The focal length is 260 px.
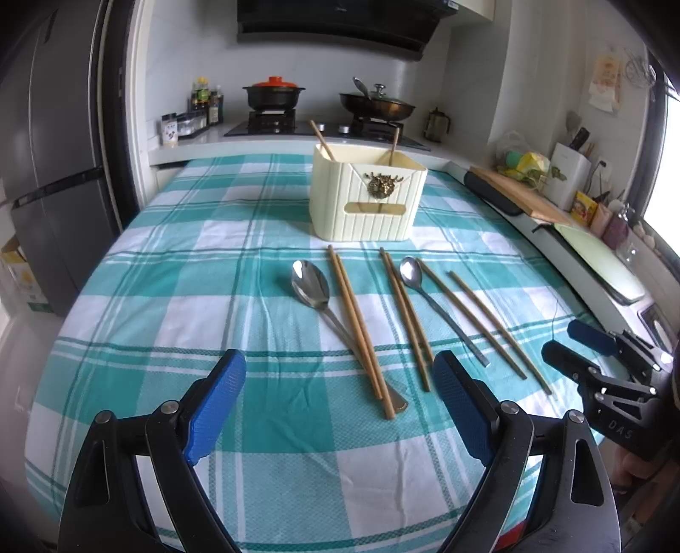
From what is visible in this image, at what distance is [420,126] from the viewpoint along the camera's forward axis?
1.223 meters

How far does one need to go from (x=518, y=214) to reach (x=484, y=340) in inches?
17.16

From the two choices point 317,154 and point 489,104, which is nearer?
point 317,154

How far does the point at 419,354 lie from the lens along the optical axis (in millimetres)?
252

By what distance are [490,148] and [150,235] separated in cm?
118.1

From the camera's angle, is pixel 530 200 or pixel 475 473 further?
pixel 530 200

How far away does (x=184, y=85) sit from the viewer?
73.5 centimetres

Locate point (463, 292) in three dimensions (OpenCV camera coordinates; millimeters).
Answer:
(180, 16, 345)

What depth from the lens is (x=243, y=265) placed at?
33.1 centimetres

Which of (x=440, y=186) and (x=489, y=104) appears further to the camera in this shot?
(x=489, y=104)

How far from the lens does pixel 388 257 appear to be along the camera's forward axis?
0.379m

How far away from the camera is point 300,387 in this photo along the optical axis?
0.707 ft

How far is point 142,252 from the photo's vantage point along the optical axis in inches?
12.82

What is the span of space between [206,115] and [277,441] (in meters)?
1.187

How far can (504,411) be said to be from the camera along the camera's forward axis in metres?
0.067

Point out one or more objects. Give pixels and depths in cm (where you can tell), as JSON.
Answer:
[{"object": "fridge", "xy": [46, 149]}, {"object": "smaller spoon", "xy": [411, 272], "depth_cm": 33.7}, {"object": "large spoon", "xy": [310, 285], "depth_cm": 29.5}, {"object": "cream utensil holder", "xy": [367, 199], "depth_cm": 36.1}, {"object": "wooden cutting board", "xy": [518, 196], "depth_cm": 54.8}, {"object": "wok", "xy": [376, 104], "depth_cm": 80.9}]

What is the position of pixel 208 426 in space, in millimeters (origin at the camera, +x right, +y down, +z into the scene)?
(-44, 50, 72)

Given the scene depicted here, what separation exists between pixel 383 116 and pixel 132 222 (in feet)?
3.007
